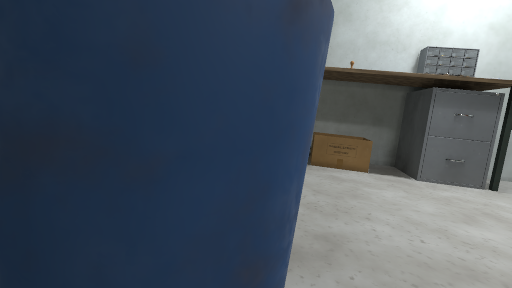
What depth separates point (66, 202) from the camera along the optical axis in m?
0.21

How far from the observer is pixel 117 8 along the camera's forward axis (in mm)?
193

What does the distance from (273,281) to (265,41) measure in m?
0.28

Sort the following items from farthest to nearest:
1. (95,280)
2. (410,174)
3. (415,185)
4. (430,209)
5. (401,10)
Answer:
(401,10) → (410,174) → (415,185) → (430,209) → (95,280)

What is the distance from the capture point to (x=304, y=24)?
0.27 metres

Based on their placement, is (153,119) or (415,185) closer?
(153,119)

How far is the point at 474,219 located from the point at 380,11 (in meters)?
1.99

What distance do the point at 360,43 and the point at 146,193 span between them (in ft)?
9.12

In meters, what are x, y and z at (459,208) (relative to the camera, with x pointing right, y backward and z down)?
(1.110, -1.495, 0.352)

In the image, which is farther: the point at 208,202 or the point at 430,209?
the point at 430,209

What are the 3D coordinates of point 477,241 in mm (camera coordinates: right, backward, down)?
(869, -1075, 382)

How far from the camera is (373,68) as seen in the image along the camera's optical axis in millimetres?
2592

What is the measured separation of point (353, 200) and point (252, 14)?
138.1 centimetres

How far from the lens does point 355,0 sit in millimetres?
2555

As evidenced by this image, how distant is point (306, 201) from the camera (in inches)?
53.11

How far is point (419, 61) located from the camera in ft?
8.17

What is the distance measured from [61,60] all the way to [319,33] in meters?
0.24

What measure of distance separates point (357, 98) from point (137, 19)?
2.69 metres

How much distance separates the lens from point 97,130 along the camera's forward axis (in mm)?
207

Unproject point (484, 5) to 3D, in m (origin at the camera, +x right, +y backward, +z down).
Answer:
(1.982, -2.378, -1.202)

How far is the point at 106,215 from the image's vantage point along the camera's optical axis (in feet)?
0.72

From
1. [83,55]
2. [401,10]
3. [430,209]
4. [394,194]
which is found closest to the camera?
[83,55]

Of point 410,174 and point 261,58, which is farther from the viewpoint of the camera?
point 410,174
